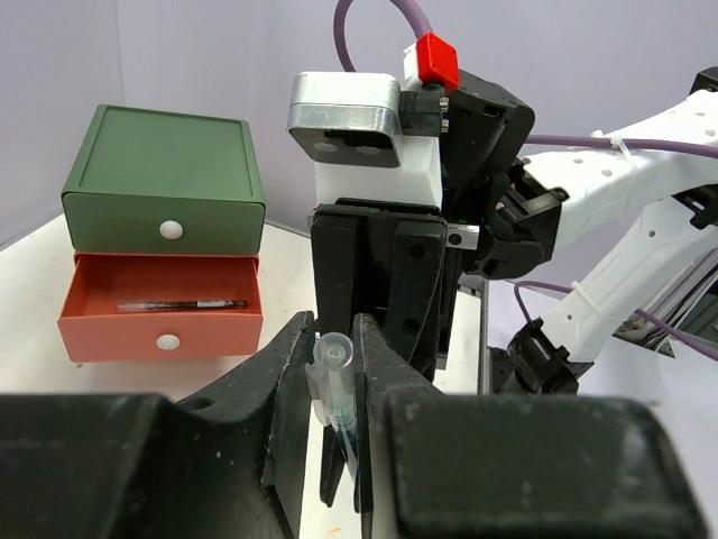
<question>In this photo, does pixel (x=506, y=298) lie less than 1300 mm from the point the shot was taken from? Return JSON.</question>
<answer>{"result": true}</answer>
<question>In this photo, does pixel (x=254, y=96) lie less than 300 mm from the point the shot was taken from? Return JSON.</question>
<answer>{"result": false}</answer>
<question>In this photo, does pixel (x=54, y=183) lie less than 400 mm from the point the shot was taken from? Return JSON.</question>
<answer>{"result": false}</answer>
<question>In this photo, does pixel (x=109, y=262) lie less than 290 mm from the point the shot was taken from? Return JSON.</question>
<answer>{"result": false}</answer>
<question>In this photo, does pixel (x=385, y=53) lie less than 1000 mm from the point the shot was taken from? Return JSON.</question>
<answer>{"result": true}</answer>
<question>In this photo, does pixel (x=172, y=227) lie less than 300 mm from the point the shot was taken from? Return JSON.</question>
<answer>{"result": false}</answer>
